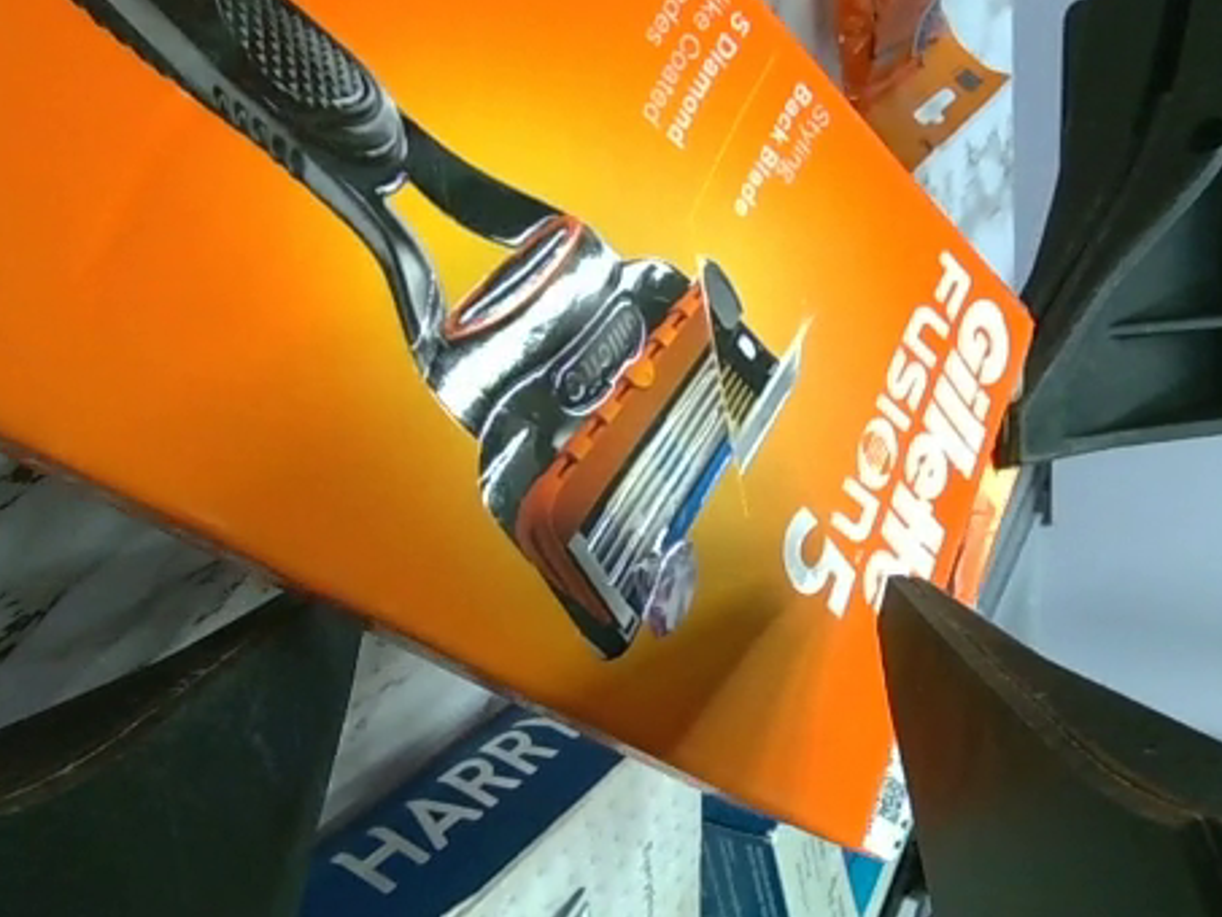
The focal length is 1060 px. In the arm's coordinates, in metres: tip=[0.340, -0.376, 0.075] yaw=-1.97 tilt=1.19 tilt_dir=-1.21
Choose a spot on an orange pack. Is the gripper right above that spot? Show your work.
Orange pack: at (341, 176)
Going straight down, the gripper lands at: (617, 599)
Gap right in the picture ≈ -0.044 m
Gap up in the picture ≈ 0.054 m
Picture right, in the arm's axes = (cos(yaw), sin(yaw)) = (cos(-1.97), sin(-1.97)) = (-0.389, -0.921)
Picture up, in the arm's axes = (-sin(yaw), cos(yaw)) = (0.921, -0.389)
Move = gap right × picture right + gap up × picture up = -0.044 × (-0.389, -0.921) + 0.054 × (0.921, -0.389) = (0.067, 0.020) m
Target = tip + move = (0.340, -0.376) + (0.067, 0.020) = (0.407, -0.356) m
Distance to move = √(0.067² + 0.020²) = 0.070 m
Lined up (within 0.02 m)? 0.070 ≥ 0.02, so no
